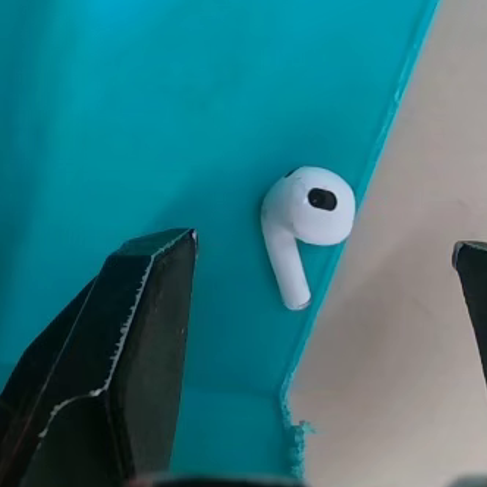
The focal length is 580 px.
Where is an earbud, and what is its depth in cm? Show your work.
Pixel: (307, 216)
Edge pixels: (273, 272), (332, 171)
Span in the image = sqrt((332 - 273)^2 + (272 - 171)^2) = 117 px
Actual span: about 2.4 cm
Depth = focal length * actual span / span in the image = 580 * 2.4 / 117 = 11.9 cm
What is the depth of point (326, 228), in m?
0.11
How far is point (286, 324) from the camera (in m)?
0.13
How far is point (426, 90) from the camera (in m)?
0.12
